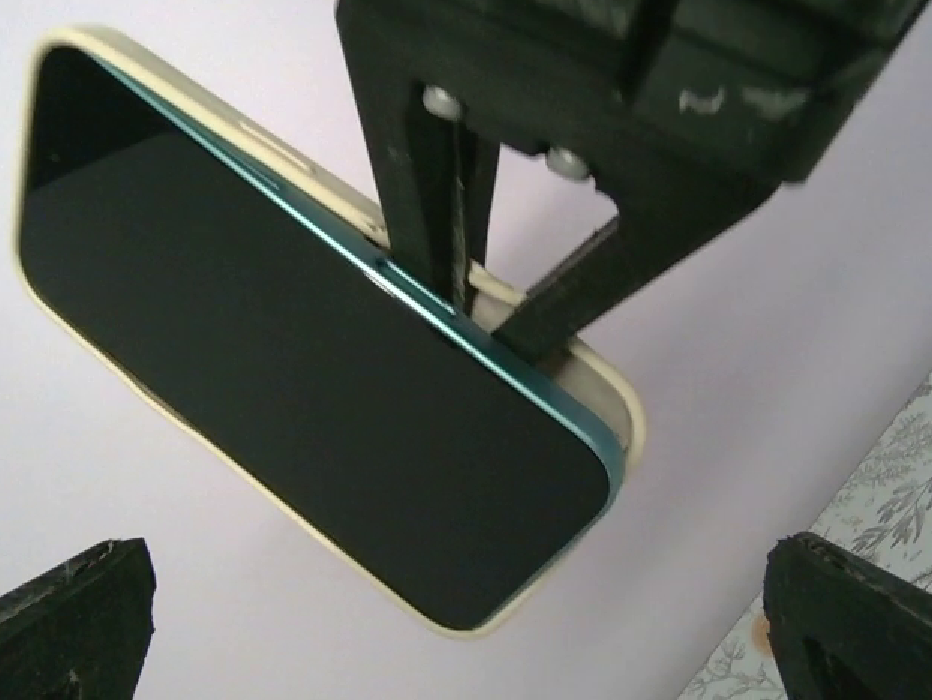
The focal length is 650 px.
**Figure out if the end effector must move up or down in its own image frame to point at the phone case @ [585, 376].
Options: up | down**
up

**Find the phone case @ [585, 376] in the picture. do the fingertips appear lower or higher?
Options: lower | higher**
lower

